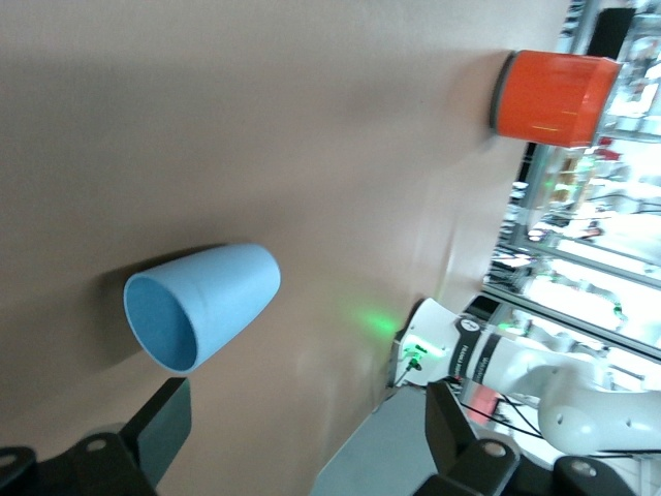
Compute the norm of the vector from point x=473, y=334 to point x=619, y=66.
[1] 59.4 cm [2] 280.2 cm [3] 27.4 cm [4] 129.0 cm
1
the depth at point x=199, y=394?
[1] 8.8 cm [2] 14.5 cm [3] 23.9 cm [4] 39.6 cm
4
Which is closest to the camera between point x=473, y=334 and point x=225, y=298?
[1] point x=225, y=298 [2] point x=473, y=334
1
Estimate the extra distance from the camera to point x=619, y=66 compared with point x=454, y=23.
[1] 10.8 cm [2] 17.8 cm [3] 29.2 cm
2
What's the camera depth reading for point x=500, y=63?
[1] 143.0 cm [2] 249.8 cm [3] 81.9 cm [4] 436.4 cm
3
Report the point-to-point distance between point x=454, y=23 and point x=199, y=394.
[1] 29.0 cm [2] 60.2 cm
2
